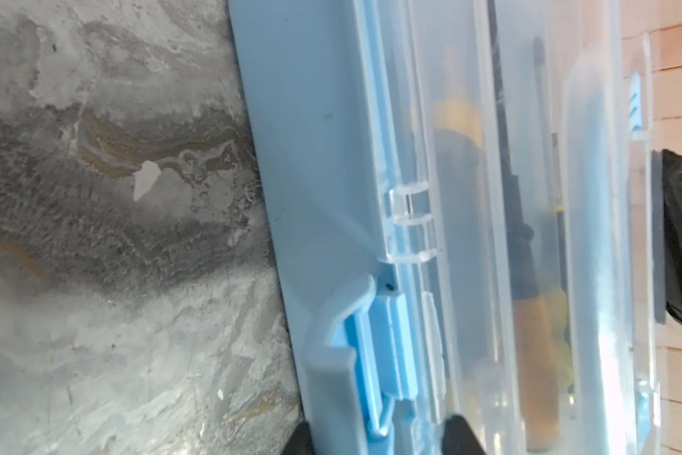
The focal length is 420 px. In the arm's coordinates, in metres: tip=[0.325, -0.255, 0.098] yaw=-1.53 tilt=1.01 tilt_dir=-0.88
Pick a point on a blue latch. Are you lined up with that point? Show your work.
Blue latch: at (383, 348)
Going straight down, the gripper lands at: (183, 372)
Gap right in the image: about 0.018 m
Gap up in the image: about 0.015 m
Image right, in the arm's axes = (cos(yaw), sin(yaw)) = (cos(-1.53), sin(-1.53)) = (0.041, -0.999)
Image up, in the arm's axes = (-sin(yaw), cos(yaw)) = (0.999, 0.041)
Move = gap right * image right + gap up * image up = 0.018 * (0.041, -0.999) + 0.015 * (0.999, 0.041) = (0.016, -0.017) m
Target = tip + move = (0.325, -0.255) + (0.016, -0.017) = (0.341, -0.272) m
Length of the move = sqrt(0.016^2 + (-0.017)^2) = 0.023 m
Lined up (within 0.02 m)? 0.023 >= 0.02, so no
